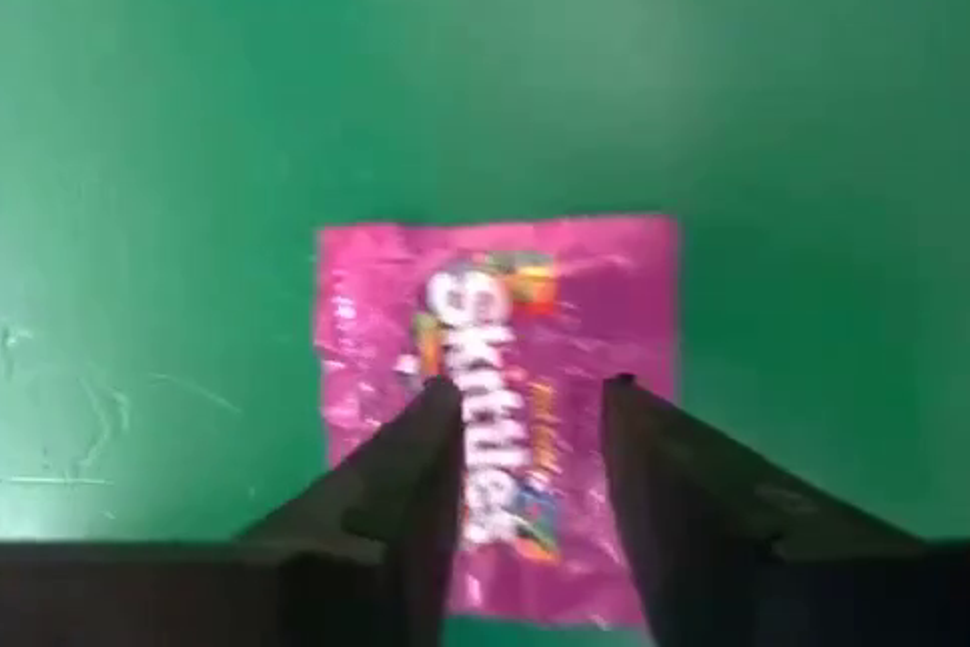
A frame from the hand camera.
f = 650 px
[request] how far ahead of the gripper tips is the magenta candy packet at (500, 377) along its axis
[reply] Roughly 1.5cm ahead of the tips.
